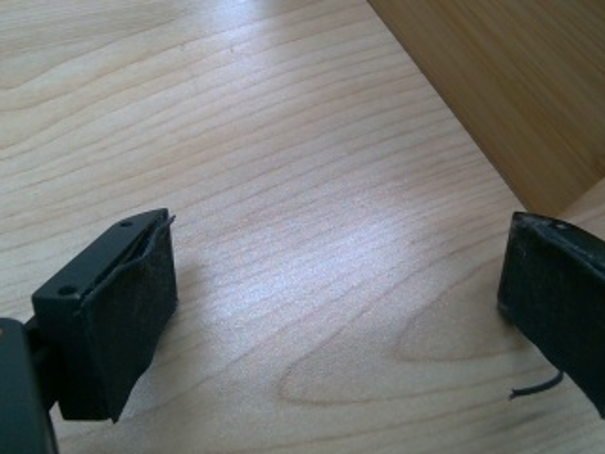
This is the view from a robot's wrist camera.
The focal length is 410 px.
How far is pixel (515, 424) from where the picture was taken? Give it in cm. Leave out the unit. 9
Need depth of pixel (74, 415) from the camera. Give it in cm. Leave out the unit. 6
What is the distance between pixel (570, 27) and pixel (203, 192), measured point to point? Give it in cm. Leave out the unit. 9
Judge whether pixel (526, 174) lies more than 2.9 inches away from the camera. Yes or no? yes
